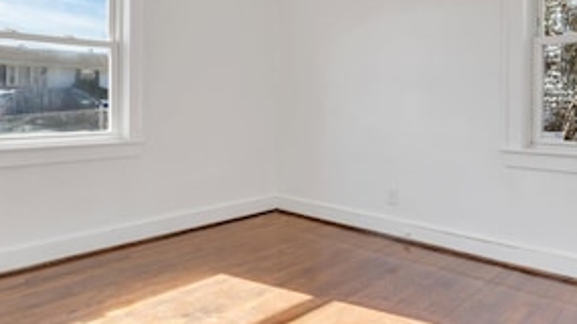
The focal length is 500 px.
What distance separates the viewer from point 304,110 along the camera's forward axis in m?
4.59

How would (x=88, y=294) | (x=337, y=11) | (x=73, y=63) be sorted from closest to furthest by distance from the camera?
1. (x=88, y=294)
2. (x=73, y=63)
3. (x=337, y=11)

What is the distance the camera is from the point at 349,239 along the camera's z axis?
3924 mm

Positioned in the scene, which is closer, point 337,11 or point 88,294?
point 88,294

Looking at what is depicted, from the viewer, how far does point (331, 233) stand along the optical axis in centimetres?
409

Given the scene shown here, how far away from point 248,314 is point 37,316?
104 cm

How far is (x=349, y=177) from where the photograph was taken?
4280mm

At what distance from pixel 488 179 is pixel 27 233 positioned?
9.98ft

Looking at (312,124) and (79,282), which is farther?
(312,124)

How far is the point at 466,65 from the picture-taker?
3.40 meters

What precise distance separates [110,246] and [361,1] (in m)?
2.72

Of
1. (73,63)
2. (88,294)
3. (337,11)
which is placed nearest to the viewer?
(88,294)

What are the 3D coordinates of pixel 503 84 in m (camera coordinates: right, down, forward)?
(1.43, -0.53, 3.22)

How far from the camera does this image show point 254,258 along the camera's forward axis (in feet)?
11.5

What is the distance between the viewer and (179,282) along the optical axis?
10.1ft

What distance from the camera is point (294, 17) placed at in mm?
4595

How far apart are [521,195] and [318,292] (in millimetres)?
1476

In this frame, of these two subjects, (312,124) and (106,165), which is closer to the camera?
(106,165)

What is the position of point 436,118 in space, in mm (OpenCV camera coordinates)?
(1096, -335, 3630)

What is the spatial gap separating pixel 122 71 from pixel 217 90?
2.86ft

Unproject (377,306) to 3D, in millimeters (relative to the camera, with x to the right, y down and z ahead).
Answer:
(475, 747, 2714)

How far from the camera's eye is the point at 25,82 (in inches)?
129

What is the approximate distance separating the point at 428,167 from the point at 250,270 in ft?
4.96
